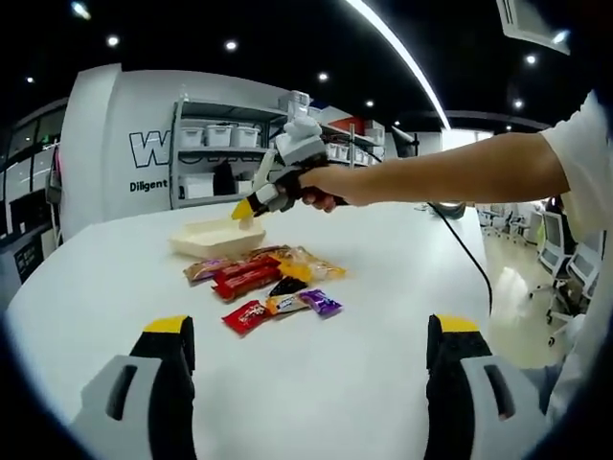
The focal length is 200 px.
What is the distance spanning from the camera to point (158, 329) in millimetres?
73

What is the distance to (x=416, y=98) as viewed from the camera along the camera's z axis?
3315 mm

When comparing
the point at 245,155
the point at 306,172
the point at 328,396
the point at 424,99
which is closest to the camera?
the point at 328,396

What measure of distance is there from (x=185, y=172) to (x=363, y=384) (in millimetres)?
2826

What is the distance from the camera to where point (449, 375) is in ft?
0.146

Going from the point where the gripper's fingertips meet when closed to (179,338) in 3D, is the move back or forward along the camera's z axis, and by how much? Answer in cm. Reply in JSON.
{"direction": "back", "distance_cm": 5.2}

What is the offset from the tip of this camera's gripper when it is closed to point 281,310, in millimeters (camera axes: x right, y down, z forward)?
(-27, 29, 62)

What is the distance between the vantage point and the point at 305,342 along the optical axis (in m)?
0.153

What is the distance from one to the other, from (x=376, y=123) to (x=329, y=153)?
2.341 m

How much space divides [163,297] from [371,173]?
1.035ft

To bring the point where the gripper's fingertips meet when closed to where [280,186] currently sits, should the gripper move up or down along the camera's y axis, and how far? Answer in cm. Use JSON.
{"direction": "up", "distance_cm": 11.3}

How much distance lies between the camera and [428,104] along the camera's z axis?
11.369 ft

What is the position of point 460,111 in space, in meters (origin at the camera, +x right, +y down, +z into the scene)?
(3.507, -2.765, 3.159)

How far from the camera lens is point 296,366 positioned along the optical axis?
12.7cm

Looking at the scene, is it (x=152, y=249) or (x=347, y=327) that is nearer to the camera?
(x=347, y=327)

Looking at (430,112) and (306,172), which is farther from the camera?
(430,112)

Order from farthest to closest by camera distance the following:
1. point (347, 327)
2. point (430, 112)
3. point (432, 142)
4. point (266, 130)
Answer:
point (432, 142) > point (430, 112) > point (266, 130) > point (347, 327)

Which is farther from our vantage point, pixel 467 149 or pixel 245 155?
pixel 245 155

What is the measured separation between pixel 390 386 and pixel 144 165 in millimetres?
2842

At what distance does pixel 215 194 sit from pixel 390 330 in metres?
2.512

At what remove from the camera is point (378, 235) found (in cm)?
49.1

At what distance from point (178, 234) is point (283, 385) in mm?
395

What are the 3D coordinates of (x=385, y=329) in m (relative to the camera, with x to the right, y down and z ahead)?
(0.071, 0.094, 0.166)

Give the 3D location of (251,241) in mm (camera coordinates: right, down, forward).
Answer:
(-103, 22, 340)

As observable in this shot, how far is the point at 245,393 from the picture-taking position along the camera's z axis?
0.320 ft

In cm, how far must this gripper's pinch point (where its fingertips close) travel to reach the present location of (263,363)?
6.2

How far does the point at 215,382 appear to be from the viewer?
0.101 m
